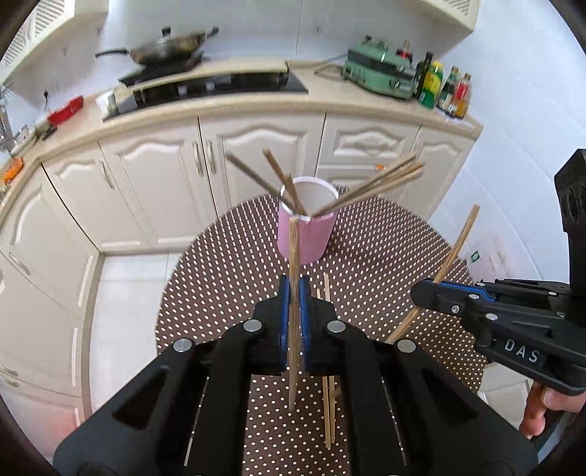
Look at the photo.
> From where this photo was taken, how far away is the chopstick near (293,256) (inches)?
5.7 in.
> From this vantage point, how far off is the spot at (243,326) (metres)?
0.077 m.
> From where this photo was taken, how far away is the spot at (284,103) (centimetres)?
60.3 cm.
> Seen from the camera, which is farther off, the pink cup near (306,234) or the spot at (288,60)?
The spot at (288,60).
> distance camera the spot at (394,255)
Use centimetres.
37.6 cm.
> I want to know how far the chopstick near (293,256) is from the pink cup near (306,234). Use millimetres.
147 mm.
